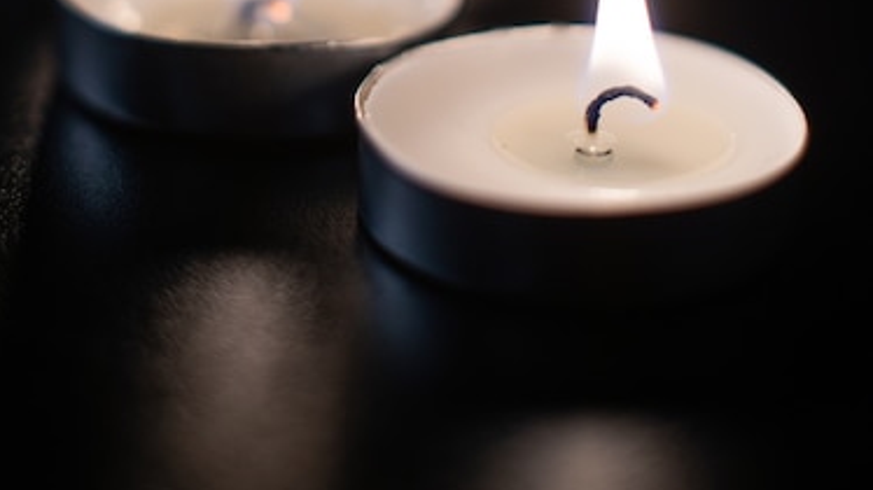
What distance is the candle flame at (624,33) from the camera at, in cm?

approximately 27.5 centimetres

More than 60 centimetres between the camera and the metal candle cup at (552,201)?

no

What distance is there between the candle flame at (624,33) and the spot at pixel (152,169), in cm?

approximately 4.6 centimetres

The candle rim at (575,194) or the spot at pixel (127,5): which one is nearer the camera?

the candle rim at (575,194)

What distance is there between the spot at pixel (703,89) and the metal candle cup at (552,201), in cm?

approximately 3.5 centimetres

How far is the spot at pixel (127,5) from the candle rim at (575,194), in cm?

approximately 7.1 centimetres

